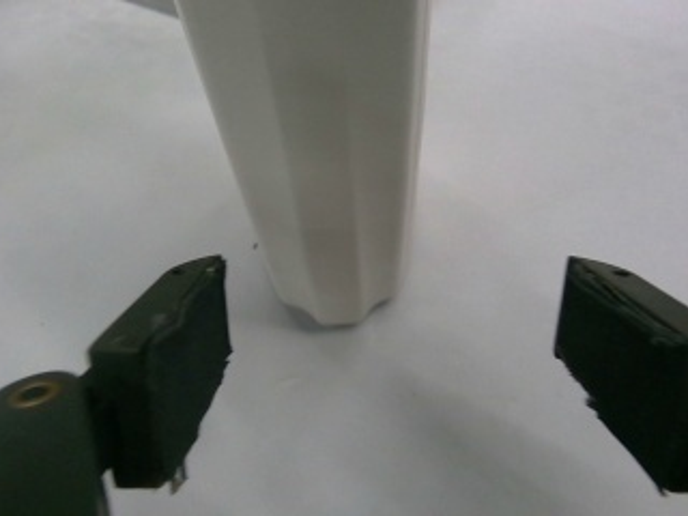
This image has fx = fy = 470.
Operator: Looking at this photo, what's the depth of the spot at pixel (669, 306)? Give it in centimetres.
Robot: 7.4 cm.
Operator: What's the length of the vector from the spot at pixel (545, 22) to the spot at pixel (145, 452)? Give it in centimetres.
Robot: 27.2 cm.
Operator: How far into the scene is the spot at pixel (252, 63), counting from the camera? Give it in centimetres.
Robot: 8.7 cm.
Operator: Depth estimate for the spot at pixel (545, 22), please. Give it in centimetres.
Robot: 24.6 cm.
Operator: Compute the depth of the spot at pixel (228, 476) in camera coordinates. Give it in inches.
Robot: 5.3 in.
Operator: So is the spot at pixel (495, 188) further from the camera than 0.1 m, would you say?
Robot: Yes.
